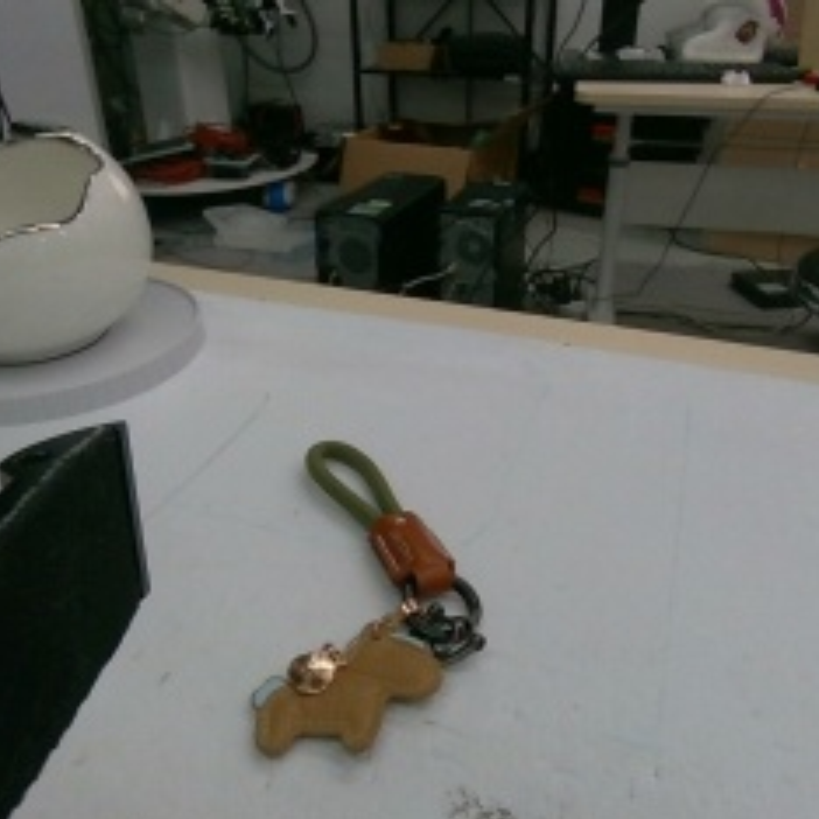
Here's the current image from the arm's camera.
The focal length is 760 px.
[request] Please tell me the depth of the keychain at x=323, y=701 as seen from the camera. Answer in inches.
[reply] Its depth is about 8.9 in.
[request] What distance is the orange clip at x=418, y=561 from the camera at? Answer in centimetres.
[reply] Roughly 26.7 cm from the viewpoint.
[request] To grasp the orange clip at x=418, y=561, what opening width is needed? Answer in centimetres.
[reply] About 2.3 cm across.
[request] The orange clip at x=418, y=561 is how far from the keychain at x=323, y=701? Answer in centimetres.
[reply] I get 6.1 cm.
